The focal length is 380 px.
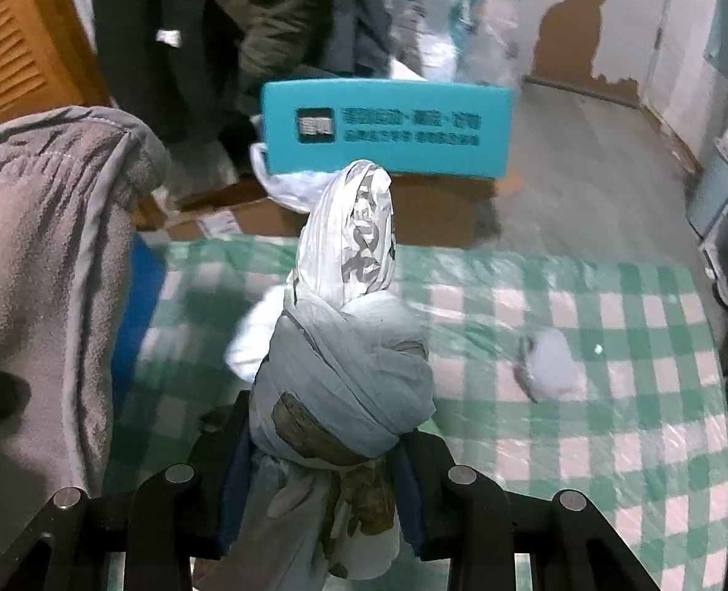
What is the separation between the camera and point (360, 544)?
9.7 centimetres

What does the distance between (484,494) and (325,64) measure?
1.807ft

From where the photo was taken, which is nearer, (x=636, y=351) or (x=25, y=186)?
(x=25, y=186)

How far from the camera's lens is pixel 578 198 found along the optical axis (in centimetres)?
94.7

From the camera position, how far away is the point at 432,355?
1.077 feet

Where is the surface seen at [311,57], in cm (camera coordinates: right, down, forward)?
(-6.4, -33.2, 45.3)

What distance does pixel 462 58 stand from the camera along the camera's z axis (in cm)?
45.0

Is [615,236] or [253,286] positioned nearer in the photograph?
[253,286]

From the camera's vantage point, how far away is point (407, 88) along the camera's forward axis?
445mm

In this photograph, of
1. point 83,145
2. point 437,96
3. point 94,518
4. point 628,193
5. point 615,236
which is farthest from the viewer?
point 628,193

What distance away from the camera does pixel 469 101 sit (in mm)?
452

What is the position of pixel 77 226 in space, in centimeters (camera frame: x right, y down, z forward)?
(-10.9, -2.8, 11.5)

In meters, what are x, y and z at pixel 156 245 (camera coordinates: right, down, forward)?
(-0.234, -0.059, 0.387)

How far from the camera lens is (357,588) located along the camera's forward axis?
0.728 feet

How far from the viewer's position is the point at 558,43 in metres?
1.160

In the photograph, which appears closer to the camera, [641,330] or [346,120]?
[641,330]

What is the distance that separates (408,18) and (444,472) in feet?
1.780

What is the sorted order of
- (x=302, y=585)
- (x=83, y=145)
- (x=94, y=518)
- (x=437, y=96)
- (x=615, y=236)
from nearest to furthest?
(x=94, y=518) → (x=302, y=585) → (x=83, y=145) → (x=437, y=96) → (x=615, y=236)

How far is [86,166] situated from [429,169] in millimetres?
465

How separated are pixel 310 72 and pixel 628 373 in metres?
0.537

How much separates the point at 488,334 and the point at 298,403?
27.8cm

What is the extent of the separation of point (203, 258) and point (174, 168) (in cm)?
50.3

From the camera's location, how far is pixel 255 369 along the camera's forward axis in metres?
0.277
